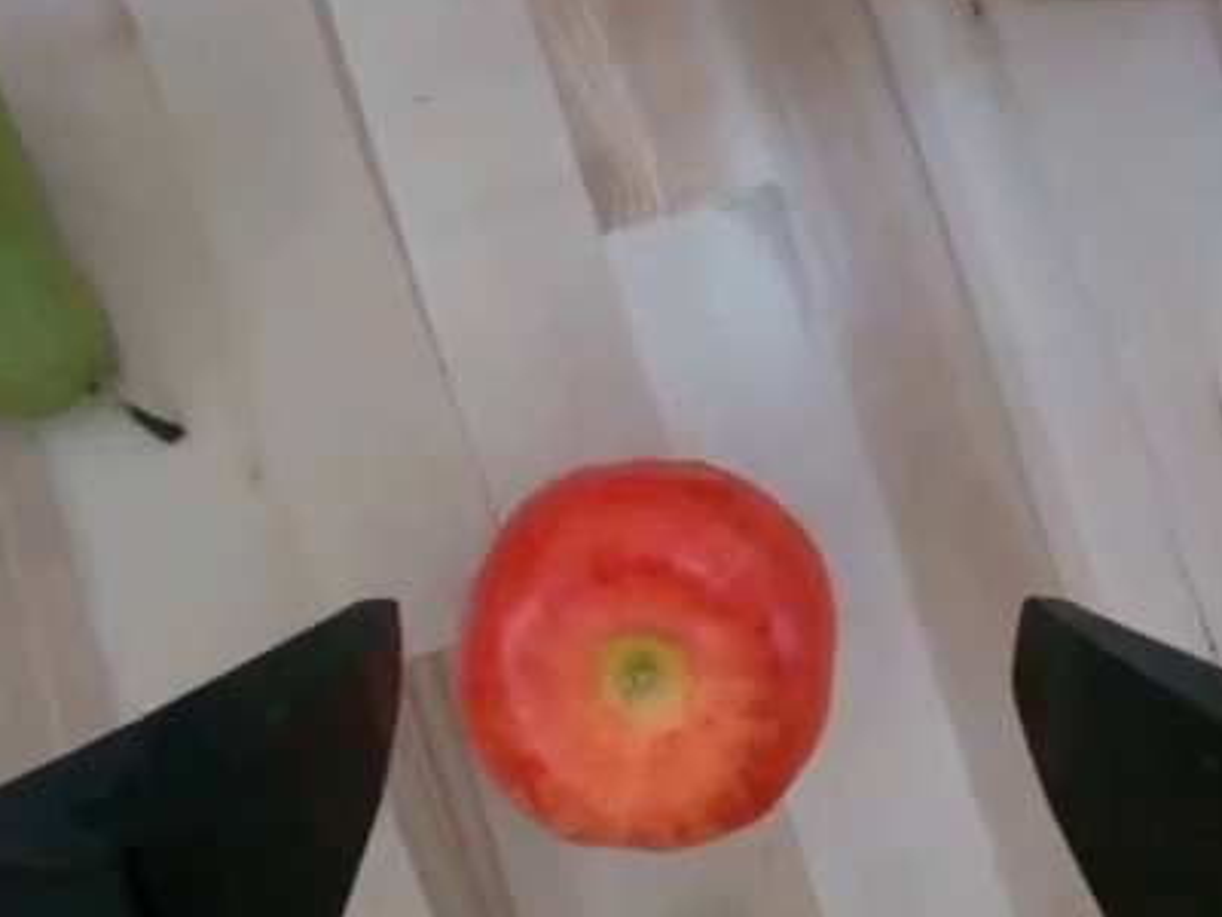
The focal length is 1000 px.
the apple physical width	66 mm.
the apple camera distance	168 mm.
